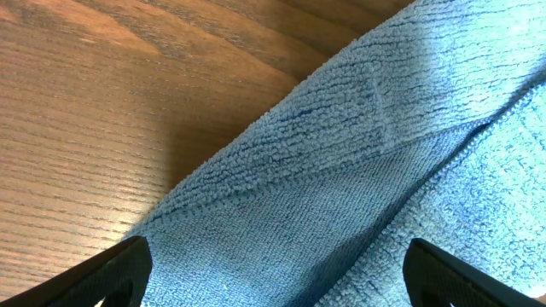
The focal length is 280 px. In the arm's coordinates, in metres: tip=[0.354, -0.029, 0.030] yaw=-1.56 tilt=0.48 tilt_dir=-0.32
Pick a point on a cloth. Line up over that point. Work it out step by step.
Cloth: pixel (393, 156)
Where the gripper would land: (260, 225)
Offset right in the picture: about 0.065 m
Offset up in the picture: about 0.032 m
Picture right, in the arm's axes = (cos(yaw), sin(yaw)) = (cos(-1.56), sin(-1.56)) = (0.011, -1.000)
Picture up, in the arm's axes = (-sin(yaw), cos(yaw)) = (1.000, 0.011)
Move = offset right * picture right + offset up * picture up = 0.065 * (0.011, -1.000) + 0.032 * (1.000, 0.011) = (0.033, -0.065) m
New position = tip + move = (0.354, -0.029) + (0.033, -0.065) = (0.387, -0.094) m
Length of the move = sqrt(0.033^2 + (-0.065)^2) = 0.073 m
Lined up already (within 0.02 m)? 0.073 >= 0.02, so no
